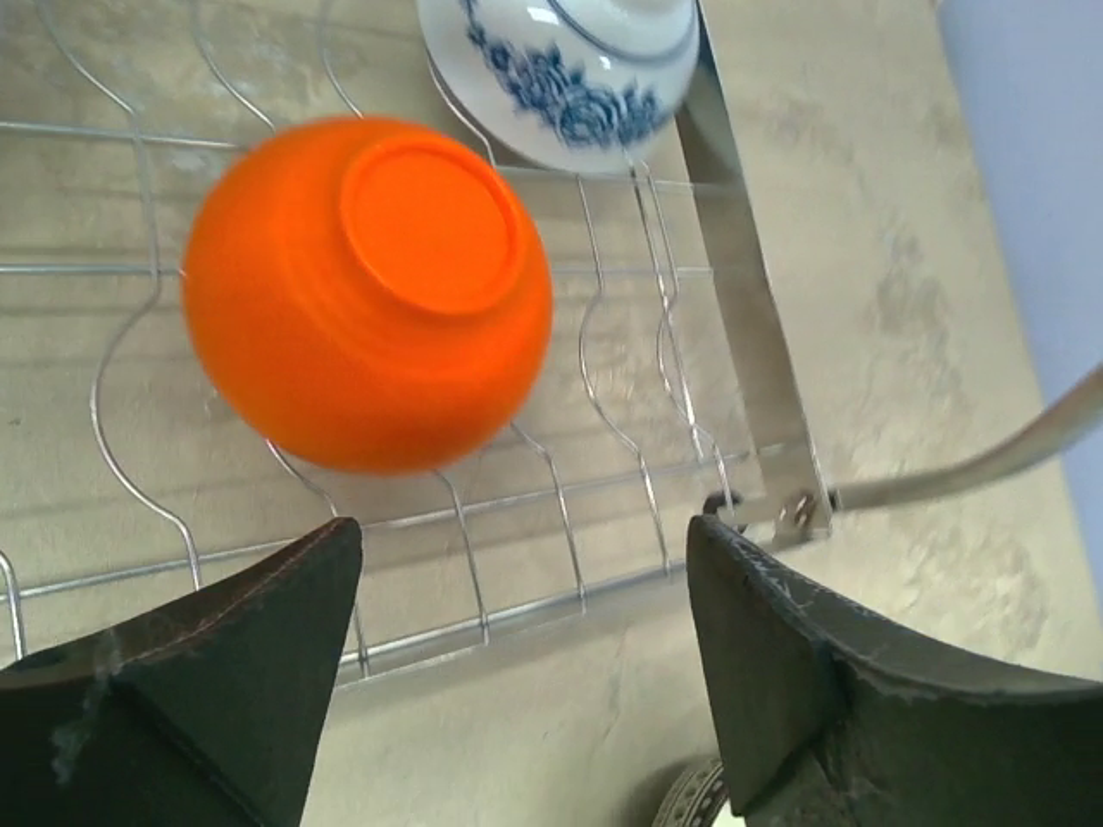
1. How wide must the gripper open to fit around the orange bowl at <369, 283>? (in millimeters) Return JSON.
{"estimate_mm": 99}
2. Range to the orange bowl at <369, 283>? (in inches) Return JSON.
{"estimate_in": 6.2}
